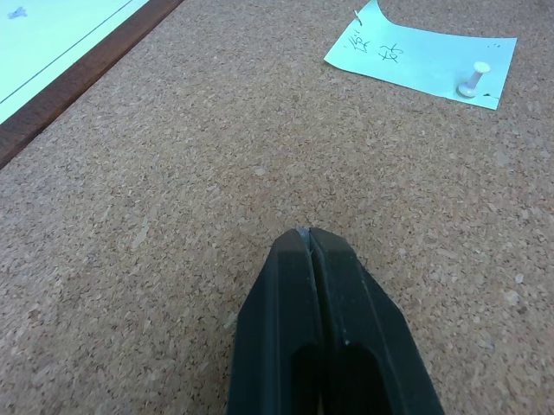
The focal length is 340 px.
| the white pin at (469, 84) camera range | 14.1 centimeters. |
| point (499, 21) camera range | 17.5 centimeters. |
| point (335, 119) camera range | 13.7 centimeters. |
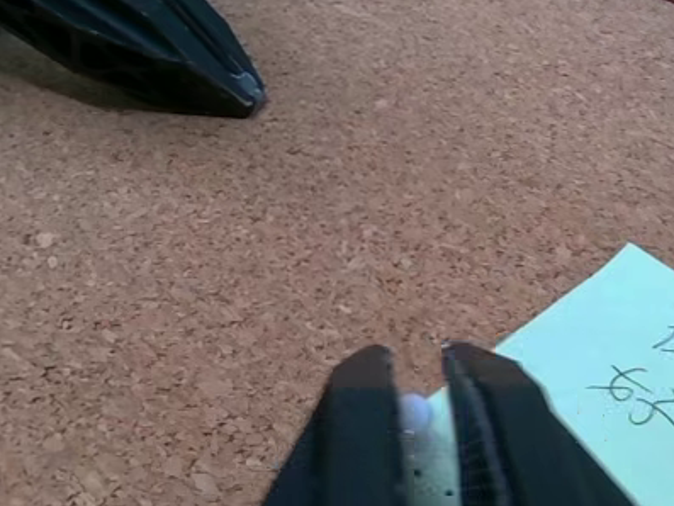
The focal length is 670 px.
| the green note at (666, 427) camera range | 10.8 centimeters. |
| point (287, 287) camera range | 13.1 centimeters. |
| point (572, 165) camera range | 15.3 centimeters. |
